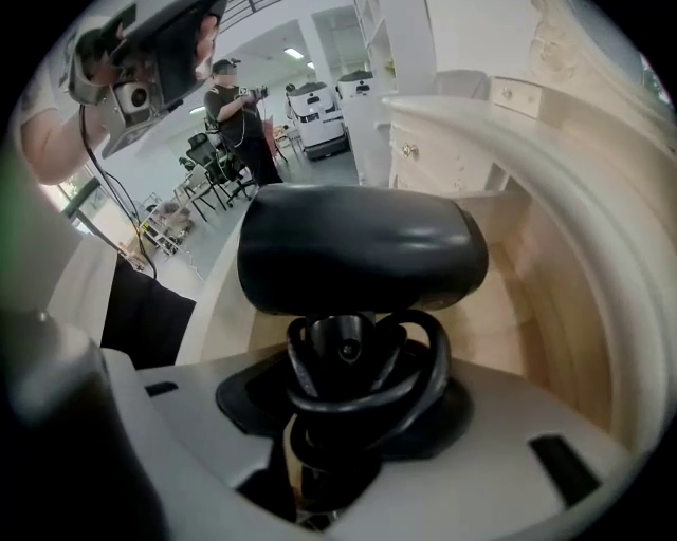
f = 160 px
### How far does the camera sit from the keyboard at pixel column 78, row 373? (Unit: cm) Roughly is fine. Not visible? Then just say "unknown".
unknown

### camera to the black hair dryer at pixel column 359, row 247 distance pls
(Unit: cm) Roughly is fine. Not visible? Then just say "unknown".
7

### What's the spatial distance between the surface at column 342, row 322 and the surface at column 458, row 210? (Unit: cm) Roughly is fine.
9

